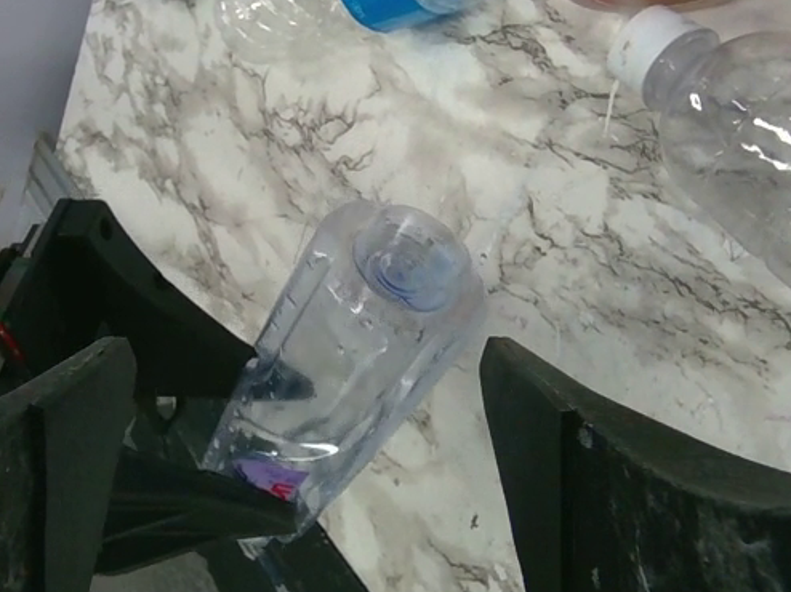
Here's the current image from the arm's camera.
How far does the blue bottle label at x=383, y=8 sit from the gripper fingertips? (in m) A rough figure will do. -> 0.24
